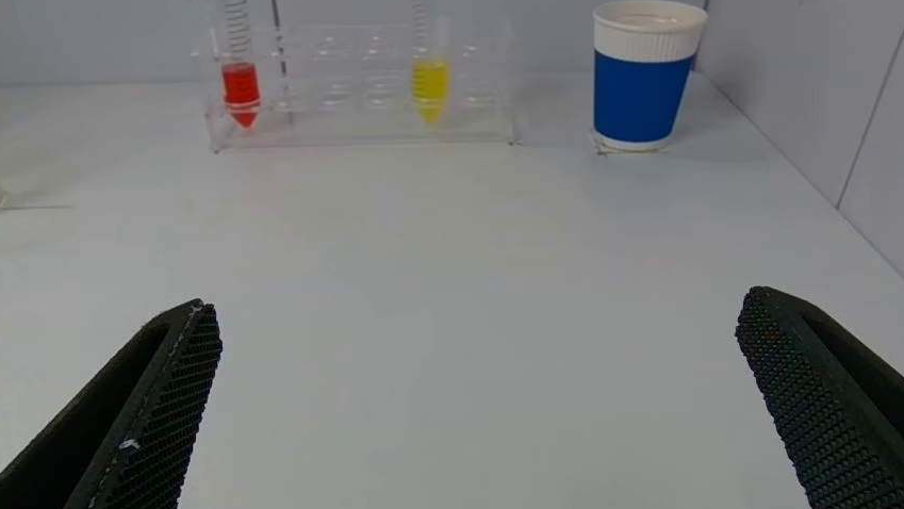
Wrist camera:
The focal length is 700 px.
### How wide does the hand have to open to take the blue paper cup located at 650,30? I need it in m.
0.063 meters.

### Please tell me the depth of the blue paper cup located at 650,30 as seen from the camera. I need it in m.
0.456 meters.

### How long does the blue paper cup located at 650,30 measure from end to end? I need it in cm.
11.2 centimeters.

